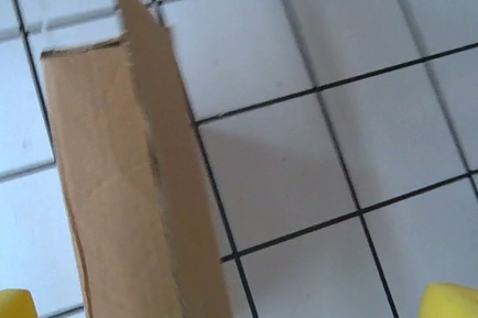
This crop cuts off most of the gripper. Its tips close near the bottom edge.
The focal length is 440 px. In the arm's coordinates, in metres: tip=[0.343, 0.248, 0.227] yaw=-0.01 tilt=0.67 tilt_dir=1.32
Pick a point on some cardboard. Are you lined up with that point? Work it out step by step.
Cardboard: pixel (155, 297)
Where the gripper would land, going straight down: (163, 258)
Error right in the picture ≈ -0.012 m
Error up in the picture ≈ -0.005 m
Picture right, in the arm's axes = (cos(yaw), sin(yaw)) = (cos(-0.01), sin(-0.01)) = (1.000, -0.010)
Picture up, in the arm's axes = (-sin(yaw), cos(yaw)) = (0.010, 1.000)
Move = error right × picture right + error up × picture up = -0.012 × (1.000, -0.010) + (-0.005) × (0.010, 1.000) = (-0.012, -0.005) m
Target = tip + move = (0.343, 0.248) + (-0.012, -0.005) = (0.331, 0.243) m
Length of the move = √((-0.012)² + (-0.005)²) = 0.013 m
Lined up (within 0.02 m)? 0.013 < 0.02, so yes
